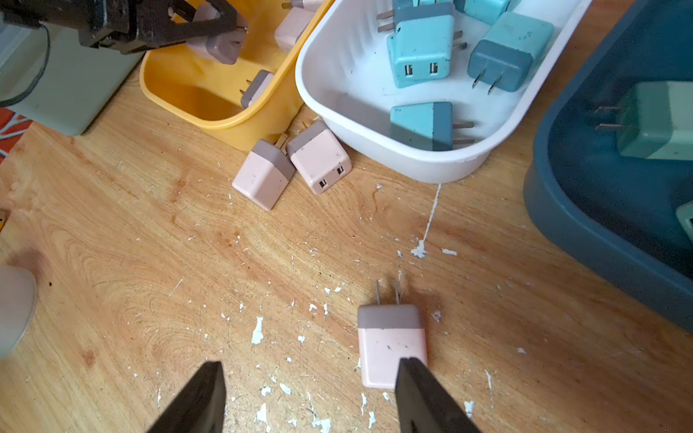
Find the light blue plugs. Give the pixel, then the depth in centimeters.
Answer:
(418, 45), 22.8 centimeters

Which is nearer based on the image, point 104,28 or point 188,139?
point 104,28

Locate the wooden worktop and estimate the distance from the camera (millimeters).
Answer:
[167,245], 283 millimeters

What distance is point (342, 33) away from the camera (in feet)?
0.853

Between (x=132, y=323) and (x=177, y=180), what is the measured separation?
13.8 centimetres

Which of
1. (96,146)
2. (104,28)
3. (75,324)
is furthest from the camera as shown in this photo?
(96,146)

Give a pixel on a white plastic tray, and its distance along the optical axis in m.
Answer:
(353, 94), 0.289 m

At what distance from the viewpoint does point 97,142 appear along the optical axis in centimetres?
35.0

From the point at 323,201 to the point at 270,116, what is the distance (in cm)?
8.3

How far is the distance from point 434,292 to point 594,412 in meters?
0.099

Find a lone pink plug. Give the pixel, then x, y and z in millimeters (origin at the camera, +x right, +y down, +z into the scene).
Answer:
[389, 341], at (26, 73, 198)

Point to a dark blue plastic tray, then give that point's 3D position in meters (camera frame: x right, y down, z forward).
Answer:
(587, 240), at (0.122, 0.011, 0.173)

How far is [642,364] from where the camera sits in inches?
7.77

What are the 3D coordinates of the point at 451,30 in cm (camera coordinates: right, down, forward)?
(7.5, -12.7, 22.6)

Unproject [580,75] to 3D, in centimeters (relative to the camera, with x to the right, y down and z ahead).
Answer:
(13.0, -7.4, 18.4)

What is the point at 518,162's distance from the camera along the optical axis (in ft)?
0.802

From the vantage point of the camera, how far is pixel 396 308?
0.667 ft

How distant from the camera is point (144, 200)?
1.005 ft

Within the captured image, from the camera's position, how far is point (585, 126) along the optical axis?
0.785 feet

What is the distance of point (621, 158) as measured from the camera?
9.04 inches

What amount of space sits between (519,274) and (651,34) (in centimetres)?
19.5

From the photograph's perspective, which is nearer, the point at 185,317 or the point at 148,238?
the point at 185,317

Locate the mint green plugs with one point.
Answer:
(681, 121)
